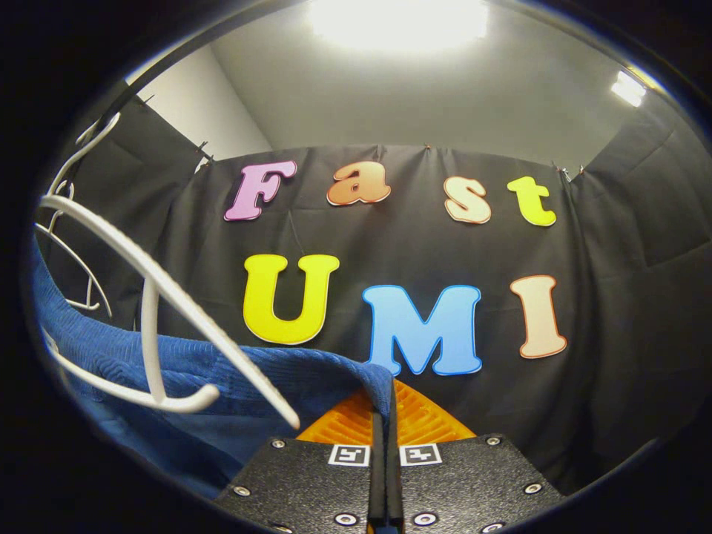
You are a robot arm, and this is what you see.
Is pixel (461, 409) out past 80 cm from the camera?
Answer: No
I'd like the distance from the camera to pixel (232, 211). Use centimetres.
Answer: About 76.0 cm
Find the depth of pixel (558, 271). Use centimetres.
Answer: About 57.3 cm
How far away does pixel (423, 242) sit from the point where this was shot? Use centimetres.
Answer: About 67.3 cm
i need the depth for pixel (530, 414)
Use centimetres.
Answer: About 41.9 cm
